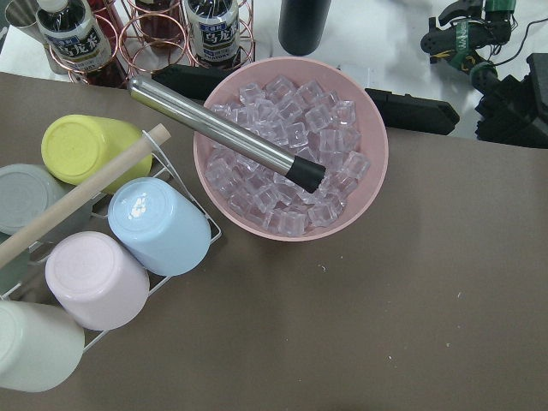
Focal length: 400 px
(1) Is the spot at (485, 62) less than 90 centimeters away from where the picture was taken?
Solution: yes
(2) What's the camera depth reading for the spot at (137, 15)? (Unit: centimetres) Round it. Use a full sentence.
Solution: The depth at the spot at (137, 15) is 56 centimeters.
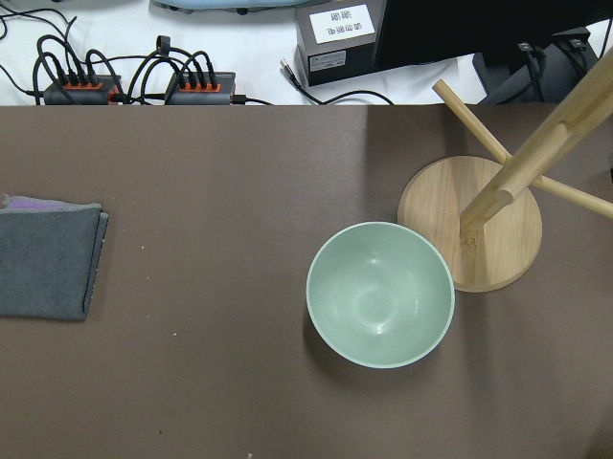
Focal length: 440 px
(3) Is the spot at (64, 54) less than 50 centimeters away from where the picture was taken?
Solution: no
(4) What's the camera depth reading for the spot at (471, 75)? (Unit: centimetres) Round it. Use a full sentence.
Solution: The depth at the spot at (471, 75) is 65 centimeters.
